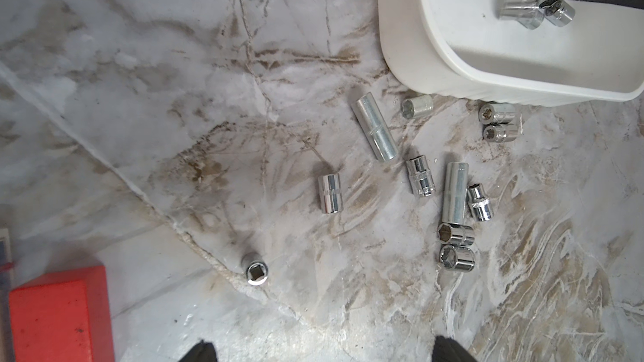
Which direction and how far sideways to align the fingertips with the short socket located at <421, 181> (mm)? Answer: right 73 mm
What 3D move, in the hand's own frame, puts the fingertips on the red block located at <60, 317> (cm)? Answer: left 12 cm / down 2 cm / forward 3 cm
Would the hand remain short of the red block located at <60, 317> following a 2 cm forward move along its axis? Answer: yes
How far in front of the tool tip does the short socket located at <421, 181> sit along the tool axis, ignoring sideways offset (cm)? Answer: 14 cm
